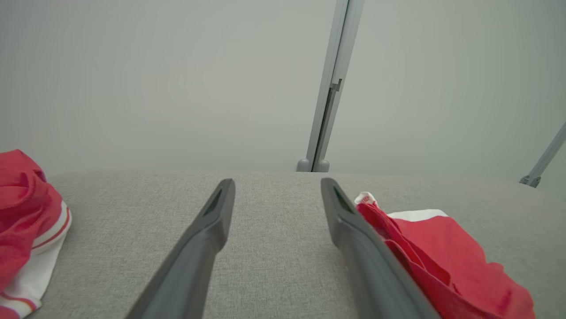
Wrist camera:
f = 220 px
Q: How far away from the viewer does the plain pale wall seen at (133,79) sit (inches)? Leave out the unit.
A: 21.5
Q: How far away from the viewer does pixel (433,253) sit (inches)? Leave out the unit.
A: 8.8
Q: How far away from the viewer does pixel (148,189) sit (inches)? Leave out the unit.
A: 12.0
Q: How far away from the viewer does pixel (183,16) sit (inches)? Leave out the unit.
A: 19.7
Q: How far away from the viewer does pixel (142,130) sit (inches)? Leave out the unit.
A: 24.1
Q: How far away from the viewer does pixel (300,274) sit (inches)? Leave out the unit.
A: 8.1
